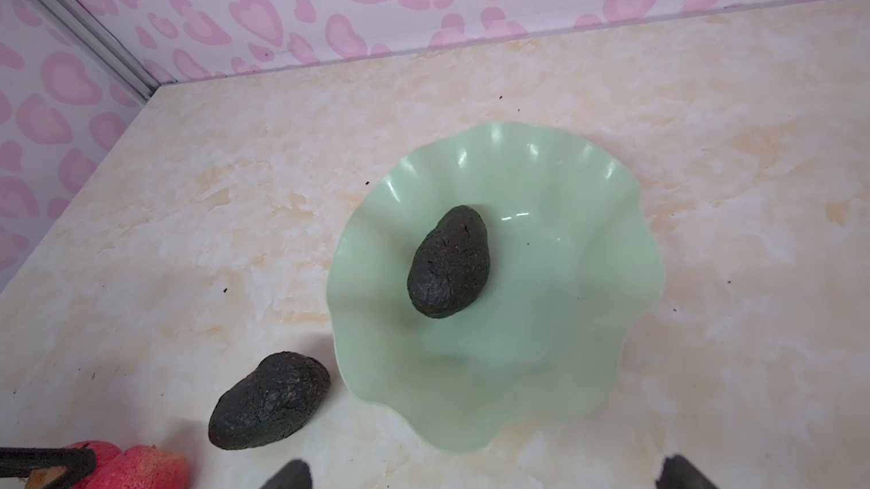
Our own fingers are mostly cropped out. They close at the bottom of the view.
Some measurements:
### Is the arm lined up on the pale green fruit bowl seen at (x=517, y=357), give or take 47 millimetres?
No.

### Check whether the avocado seen at (x=449, y=269) lies right of the TCP.
No.

### Tell me how far into the scene the pale green fruit bowl seen at (x=517, y=357) sits, measured from the camera.
About 276 millimetres.

### How far forward, along the gripper's axis, is the avocado seen at (x=449, y=269) from the tips of the jaws?
About 180 millimetres.

